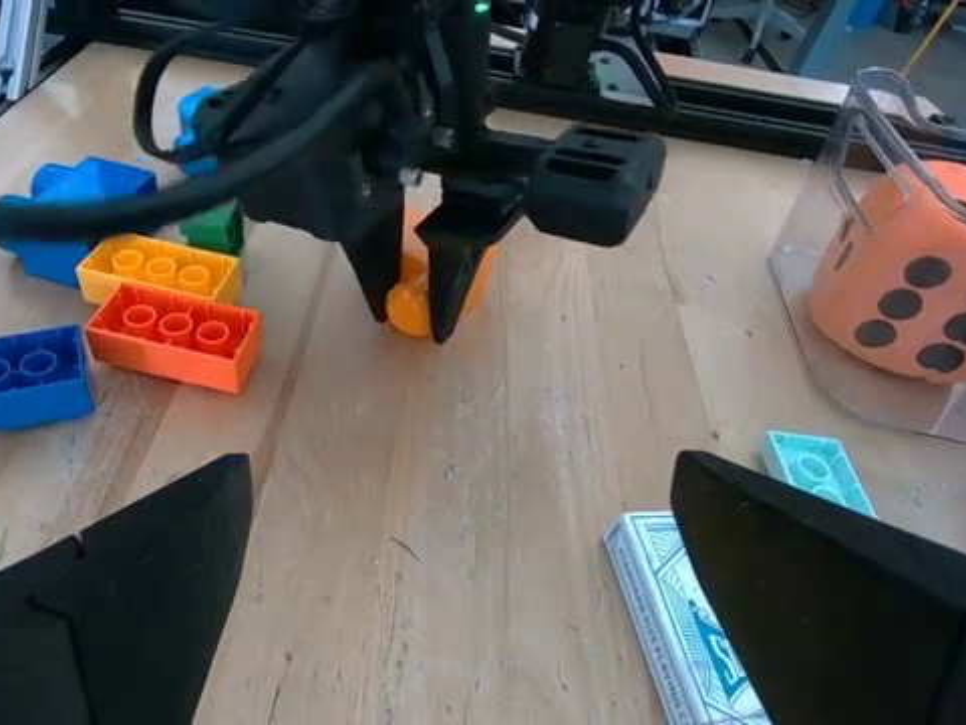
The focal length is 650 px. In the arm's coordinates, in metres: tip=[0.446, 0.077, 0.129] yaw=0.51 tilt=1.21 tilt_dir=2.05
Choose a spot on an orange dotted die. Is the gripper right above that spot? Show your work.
Orange dotted die: pixel (924, 288)
Spot straight below the gripper: below the image
Offset right in the image ~ 0.235 m
Offset up in the image ~ 0.174 m
Image right, in the arm's axes = (cos(yaw), sin(yaw)) = (cos(0.51), sin(0.51)) = (0.873, 0.488)
Image up, in the arm's axes = (-sin(yaw), cos(yaw)) = (-0.488, 0.873)
Move = offset right * image right + offset up * image up = 0.235 * (0.873, 0.488) + 0.174 * (-0.488, 0.873) = (0.120, 0.267) m
Target = tip + move = (0.446, 0.077) + (0.120, 0.267) = (0.566, 0.344) m
Distance to move = sqrt(0.120**2 + 0.267**2) = 0.293 m
Lined up (within 0.02 m)? 0.293 >= 0.02, so no
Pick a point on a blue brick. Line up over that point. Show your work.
Blue brick: pixel (17, 375)
Spot straight below the gripper: below the image
Offset right in the image ~ -0.145 m
Offset up in the image ~ 0.106 m
Image right, in the arm's axes = (cos(yaw), sin(yaw)) = (cos(0.51), sin(0.51)) = (0.873, 0.488)
Image up, in the arm's axes = (-sin(yaw), cos(yaw)) = (-0.488, 0.873)
Move = offset right * image right + offset up * image up = -0.145 * (0.873, 0.488) + 0.106 * (-0.488, 0.873) = (-0.178, 0.022) m
Target = tip + move = (0.446, 0.077) + (-0.178, 0.022) = (0.268, 0.099) m
Distance to move = sqrt((-0.178)**2 + 0.022**2) = 0.179 m
Lined up already (within 0.02 m)? 0.179 >= 0.02, so no
